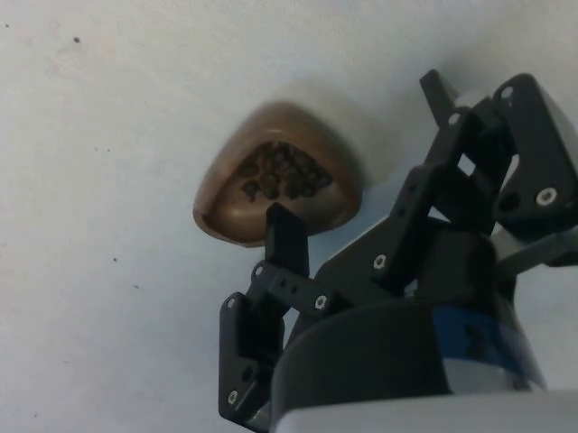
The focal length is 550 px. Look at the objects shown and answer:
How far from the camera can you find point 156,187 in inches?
12.45

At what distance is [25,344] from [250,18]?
33.2cm

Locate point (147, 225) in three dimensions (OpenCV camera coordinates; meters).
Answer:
(-0.088, -0.001, 0.338)

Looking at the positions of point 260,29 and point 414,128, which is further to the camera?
point 414,128

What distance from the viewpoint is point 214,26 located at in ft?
0.813

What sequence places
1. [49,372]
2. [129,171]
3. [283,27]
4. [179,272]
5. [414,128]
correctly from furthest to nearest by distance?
[49,372] → [179,272] → [129,171] → [414,128] → [283,27]

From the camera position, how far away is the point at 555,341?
0.392 metres

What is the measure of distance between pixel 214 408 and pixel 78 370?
0.397 ft

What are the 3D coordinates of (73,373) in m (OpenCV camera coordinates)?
(-0.183, 0.125, 0.467)

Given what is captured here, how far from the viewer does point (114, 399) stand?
0.493m

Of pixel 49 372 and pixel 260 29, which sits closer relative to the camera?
pixel 260 29

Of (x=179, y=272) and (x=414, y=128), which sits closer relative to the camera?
(x=414, y=128)

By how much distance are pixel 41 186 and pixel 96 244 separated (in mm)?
51

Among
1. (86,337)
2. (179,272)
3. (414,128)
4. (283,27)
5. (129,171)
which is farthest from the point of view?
(86,337)

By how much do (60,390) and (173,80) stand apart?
1.119 feet

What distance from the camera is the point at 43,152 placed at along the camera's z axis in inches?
11.99

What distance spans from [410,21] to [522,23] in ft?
0.157

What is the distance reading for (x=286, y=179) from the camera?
0.292m

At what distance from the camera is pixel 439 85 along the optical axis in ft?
0.728

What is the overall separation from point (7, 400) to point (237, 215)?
0.346 meters

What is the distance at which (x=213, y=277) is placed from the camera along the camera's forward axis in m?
0.369

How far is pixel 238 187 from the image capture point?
11.80 inches

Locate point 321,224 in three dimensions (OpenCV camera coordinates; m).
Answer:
(0.017, -0.001, 0.300)
